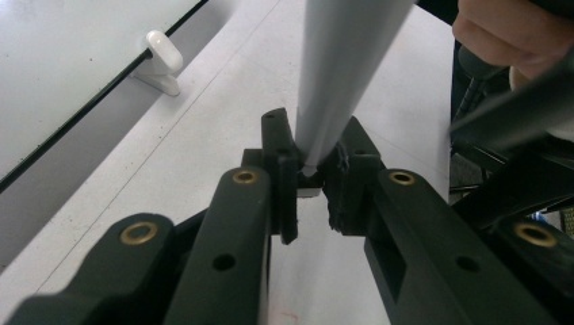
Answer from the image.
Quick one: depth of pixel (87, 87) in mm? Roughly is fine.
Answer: roughly 131 mm
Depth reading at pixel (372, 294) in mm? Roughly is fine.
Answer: roughly 171 mm
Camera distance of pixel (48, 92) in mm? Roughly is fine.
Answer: roughly 119 mm
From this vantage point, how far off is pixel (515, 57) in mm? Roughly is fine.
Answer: roughly 126 mm
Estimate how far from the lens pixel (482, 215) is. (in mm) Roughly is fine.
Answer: roughly 442 mm
